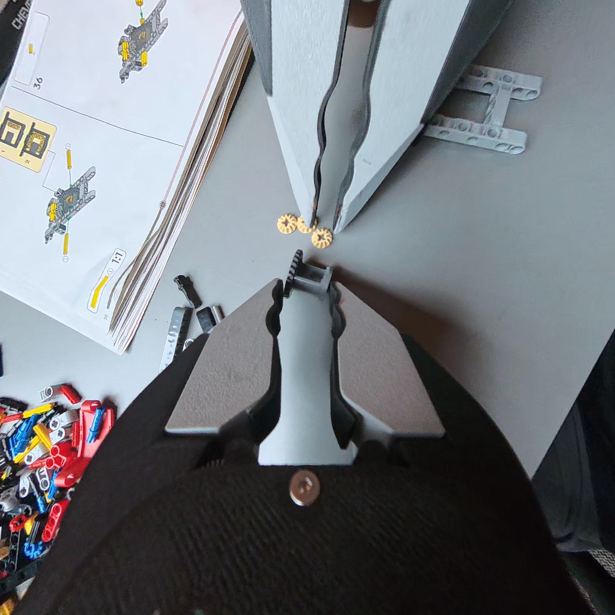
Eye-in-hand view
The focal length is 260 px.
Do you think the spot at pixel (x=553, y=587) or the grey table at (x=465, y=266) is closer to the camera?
the spot at pixel (x=553, y=587)
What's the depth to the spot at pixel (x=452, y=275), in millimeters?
147 mm
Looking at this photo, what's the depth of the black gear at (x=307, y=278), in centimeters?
15.1 cm
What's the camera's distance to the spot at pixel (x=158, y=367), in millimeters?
172 mm
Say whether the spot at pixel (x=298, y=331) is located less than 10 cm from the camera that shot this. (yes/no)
no
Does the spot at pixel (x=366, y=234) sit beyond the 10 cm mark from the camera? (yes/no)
yes
